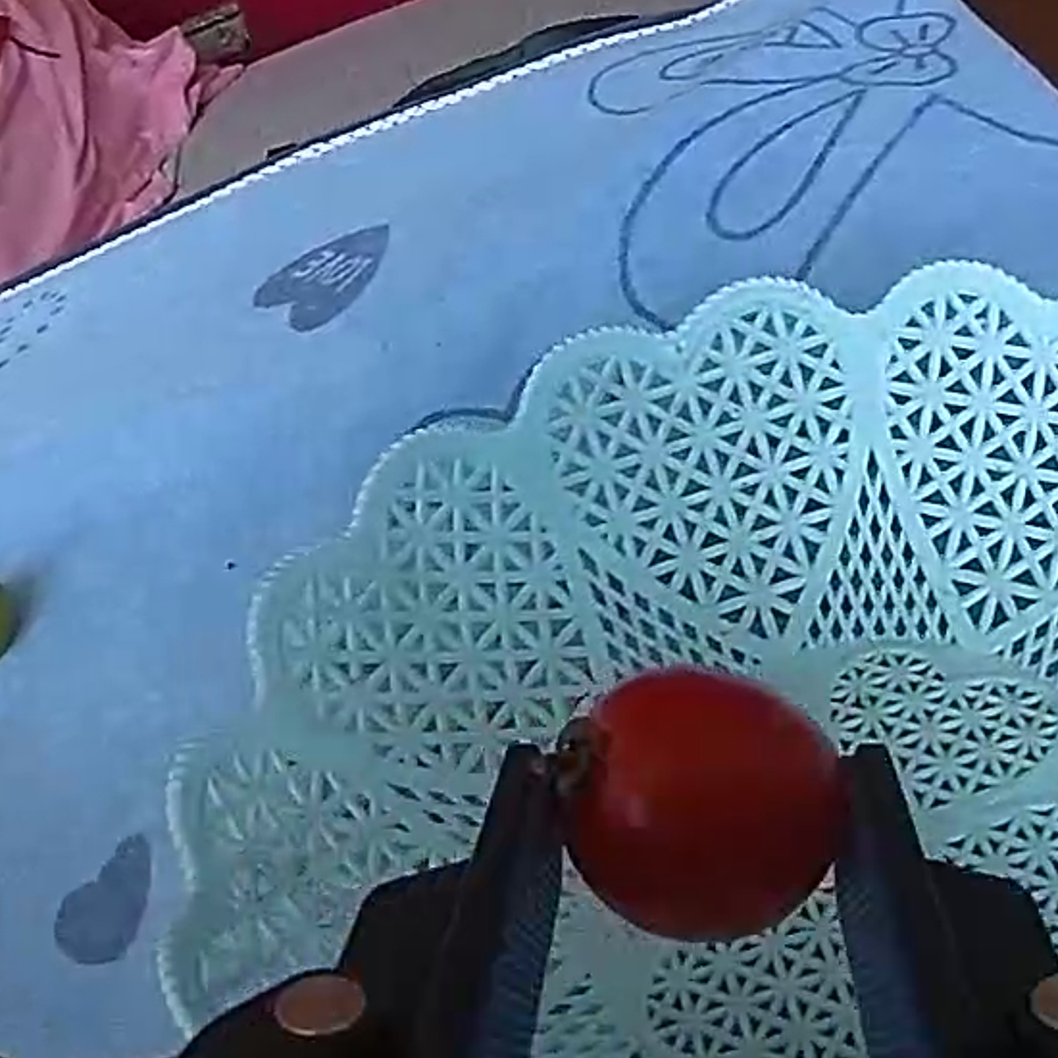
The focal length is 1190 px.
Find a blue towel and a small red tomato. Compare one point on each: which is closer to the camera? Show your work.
Blue towel: at (139, 429), depth ≈ 41.8 cm
Small red tomato: at (705, 803), depth ≈ 11.1 cm
Compare the depths: 11.1 < 41.8
Closer: small red tomato
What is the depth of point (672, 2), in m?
1.741
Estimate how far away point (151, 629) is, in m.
0.330
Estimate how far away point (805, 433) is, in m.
0.257
